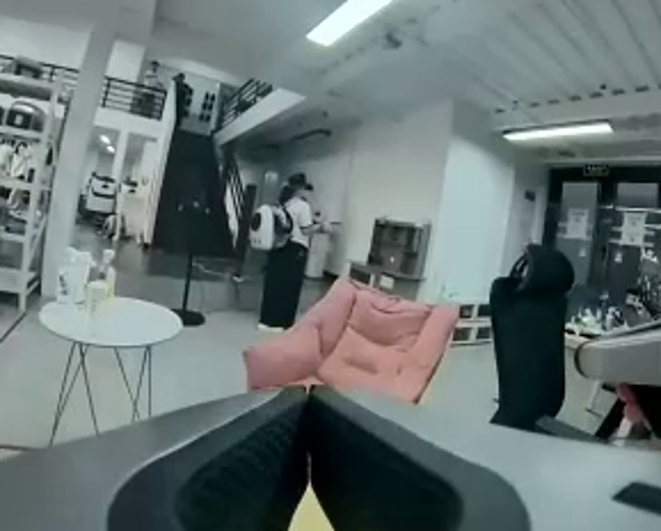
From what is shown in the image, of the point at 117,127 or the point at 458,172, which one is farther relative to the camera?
the point at 117,127

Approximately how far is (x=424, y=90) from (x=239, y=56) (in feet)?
6.917

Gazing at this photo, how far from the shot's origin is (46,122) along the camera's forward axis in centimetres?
203.1

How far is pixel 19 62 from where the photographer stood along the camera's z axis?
75.34 inches

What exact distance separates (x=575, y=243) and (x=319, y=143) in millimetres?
4054

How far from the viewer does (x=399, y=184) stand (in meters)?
4.094

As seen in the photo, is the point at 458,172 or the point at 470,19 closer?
the point at 470,19

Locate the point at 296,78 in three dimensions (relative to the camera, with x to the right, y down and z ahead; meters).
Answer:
(-0.366, -2.090, 3.508)

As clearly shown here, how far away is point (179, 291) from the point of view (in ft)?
10.954

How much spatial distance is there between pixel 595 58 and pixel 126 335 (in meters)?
3.664

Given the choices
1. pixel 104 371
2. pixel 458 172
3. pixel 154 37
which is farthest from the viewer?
pixel 458 172

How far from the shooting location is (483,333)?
4.107m

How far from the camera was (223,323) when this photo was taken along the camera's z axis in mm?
3183

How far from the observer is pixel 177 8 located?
96.65 inches

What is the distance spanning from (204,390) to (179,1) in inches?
124.83

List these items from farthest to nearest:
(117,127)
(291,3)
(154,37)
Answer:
(117,127)
(154,37)
(291,3)

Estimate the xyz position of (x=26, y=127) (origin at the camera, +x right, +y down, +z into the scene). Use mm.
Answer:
(-2506, -1072, 2083)

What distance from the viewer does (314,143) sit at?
5147 mm

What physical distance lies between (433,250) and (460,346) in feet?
3.850

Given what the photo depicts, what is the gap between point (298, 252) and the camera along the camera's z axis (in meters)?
3.289

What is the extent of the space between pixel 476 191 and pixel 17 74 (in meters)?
4.852

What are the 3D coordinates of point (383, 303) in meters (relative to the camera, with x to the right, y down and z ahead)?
(0.246, 0.179, 1.630)
